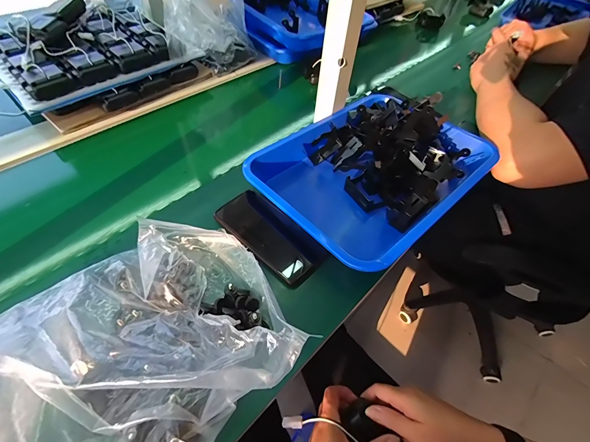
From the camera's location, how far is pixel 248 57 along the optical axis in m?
0.747

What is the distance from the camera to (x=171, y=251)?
0.345 meters

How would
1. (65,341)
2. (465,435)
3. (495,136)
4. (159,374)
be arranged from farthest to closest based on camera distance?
(495,136)
(465,435)
(65,341)
(159,374)

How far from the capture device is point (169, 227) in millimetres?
364

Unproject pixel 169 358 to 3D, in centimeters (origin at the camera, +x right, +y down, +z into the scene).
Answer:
(-10.4, 11.4, 24.9)

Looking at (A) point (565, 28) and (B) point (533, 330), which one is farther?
(B) point (533, 330)

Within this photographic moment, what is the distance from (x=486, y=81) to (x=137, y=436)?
2.740 feet

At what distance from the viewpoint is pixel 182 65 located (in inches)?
25.09

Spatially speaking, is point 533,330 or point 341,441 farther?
point 533,330

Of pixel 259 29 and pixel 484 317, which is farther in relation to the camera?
pixel 484 317

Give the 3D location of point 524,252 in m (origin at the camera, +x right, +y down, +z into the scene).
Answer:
(0.491, 0.067, 0.641)

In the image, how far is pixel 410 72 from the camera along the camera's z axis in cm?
85.8

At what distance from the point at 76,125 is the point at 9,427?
0.495 metres

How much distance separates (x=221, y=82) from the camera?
711mm

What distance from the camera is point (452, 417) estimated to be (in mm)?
343

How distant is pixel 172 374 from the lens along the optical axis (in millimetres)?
231

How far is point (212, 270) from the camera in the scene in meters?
0.386

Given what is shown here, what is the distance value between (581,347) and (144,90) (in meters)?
1.599

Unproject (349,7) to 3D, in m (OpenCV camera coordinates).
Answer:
(0.079, -0.307, 0.430)

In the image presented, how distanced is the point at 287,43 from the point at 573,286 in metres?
0.814

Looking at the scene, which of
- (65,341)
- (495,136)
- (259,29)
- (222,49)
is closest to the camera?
(65,341)

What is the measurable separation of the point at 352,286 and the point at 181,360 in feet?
0.791
